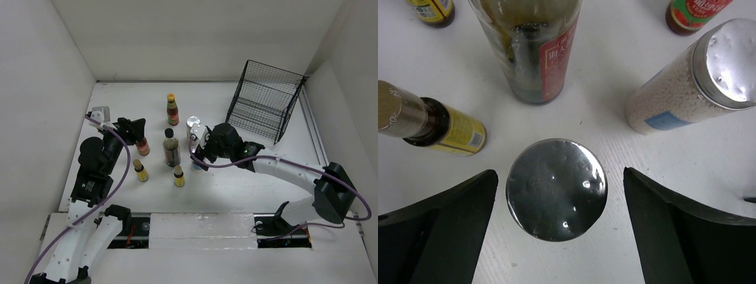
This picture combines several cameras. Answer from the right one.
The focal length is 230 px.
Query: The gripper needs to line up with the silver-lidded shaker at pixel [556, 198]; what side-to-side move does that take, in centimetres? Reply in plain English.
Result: Taken left-right from the claw, the silver-lidded shaker at pixel [556, 198] is located 0.1 cm left.
